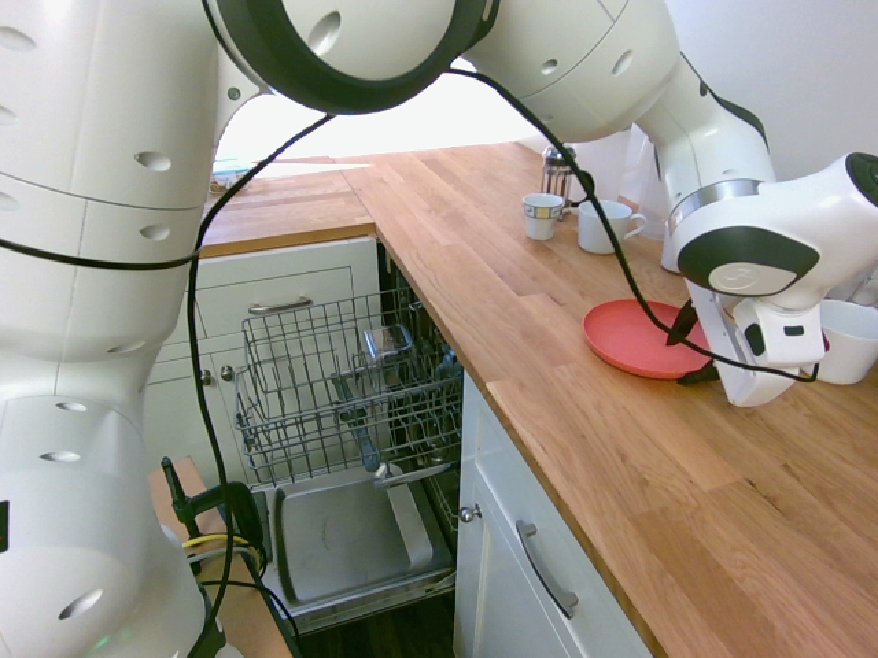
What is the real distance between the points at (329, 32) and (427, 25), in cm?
3.8
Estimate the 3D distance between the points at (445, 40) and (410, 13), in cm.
2.1
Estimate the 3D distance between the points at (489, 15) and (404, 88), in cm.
6.4
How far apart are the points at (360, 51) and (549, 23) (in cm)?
13.3
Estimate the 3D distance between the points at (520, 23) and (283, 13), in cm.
14.4
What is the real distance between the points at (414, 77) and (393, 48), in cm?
1.7
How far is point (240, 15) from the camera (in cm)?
19.8
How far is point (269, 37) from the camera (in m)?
0.195
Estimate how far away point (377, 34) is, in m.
0.197
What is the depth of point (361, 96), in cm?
21.5
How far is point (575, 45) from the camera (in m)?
0.290
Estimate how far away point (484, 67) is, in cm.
32.0
